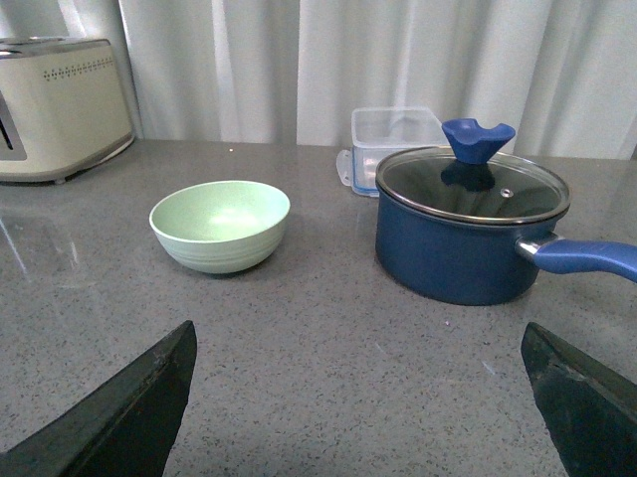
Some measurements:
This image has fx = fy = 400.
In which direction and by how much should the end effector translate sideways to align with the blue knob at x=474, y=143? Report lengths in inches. 4.7 inches to the right
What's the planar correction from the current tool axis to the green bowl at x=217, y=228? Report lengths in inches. 4.8 inches to the left, 5.4 inches down
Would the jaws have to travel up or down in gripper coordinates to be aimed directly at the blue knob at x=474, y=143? down
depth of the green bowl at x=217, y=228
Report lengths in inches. 17.3 inches
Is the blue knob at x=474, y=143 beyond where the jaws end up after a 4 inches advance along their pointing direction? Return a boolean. true
